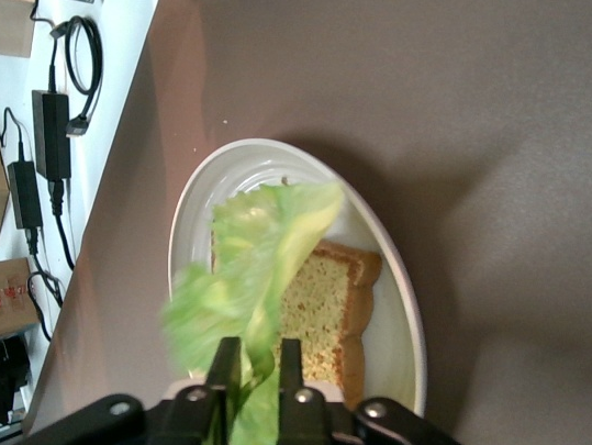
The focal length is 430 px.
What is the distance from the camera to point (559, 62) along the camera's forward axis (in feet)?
0.464

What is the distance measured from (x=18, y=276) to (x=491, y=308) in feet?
2.789

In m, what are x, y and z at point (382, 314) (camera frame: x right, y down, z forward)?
(0.040, 0.043, 0.200)

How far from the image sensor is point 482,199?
166mm

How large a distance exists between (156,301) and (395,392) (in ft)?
0.847

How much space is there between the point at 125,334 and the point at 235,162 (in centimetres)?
29.8

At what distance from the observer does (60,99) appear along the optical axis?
1.641ft

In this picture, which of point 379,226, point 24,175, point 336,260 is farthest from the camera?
point 24,175

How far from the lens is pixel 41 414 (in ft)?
2.717

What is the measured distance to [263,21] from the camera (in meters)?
0.241

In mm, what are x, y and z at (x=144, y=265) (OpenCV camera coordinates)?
(-142, 40, 396)

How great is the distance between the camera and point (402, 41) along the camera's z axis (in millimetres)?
181

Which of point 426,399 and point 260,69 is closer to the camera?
point 426,399

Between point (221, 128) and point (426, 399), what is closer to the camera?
point (426, 399)

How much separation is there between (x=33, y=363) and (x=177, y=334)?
0.882 meters

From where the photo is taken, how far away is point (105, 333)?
497 mm

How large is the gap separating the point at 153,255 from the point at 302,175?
0.702 ft

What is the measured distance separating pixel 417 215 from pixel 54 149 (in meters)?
0.488

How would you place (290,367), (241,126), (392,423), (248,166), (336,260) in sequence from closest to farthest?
(392,423)
(290,367)
(336,260)
(248,166)
(241,126)

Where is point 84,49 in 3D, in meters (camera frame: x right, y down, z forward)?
(-0.231, -0.188, 0.452)

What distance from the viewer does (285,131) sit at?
0.240m

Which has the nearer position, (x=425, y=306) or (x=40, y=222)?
(x=425, y=306)

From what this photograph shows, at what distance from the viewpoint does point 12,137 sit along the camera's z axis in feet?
2.470
